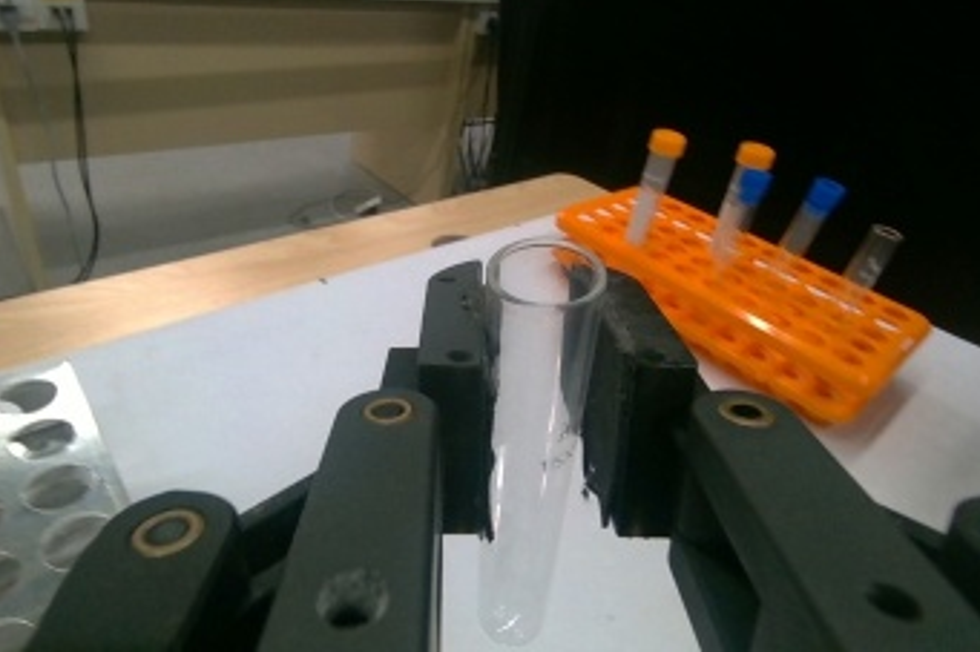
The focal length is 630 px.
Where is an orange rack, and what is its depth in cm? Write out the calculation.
Pixel: (814, 337)
Edges: (558, 214), (887, 378)
Size in pixels = sqrt((887 - 558)^2 + (378 - 214)^2) = 368 px
Real size ≈ 24.0 cm
Distance = focal length * real size / size in pixels = 630 * 24.0 / 368 = 41.1 cm
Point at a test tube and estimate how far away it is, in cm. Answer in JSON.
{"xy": [665, 142], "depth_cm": 40.4}
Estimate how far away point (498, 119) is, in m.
1.585
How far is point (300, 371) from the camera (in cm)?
35.9
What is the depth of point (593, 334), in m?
0.089
